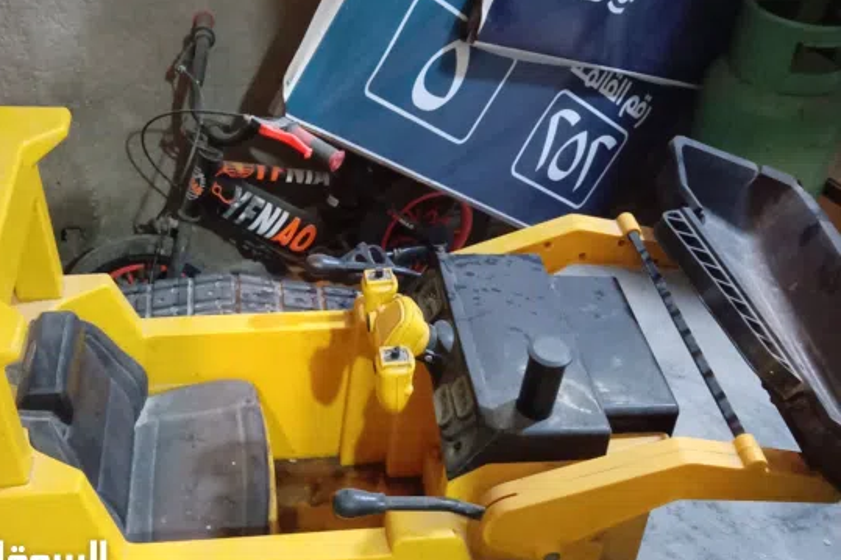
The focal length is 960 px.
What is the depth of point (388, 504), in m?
0.950
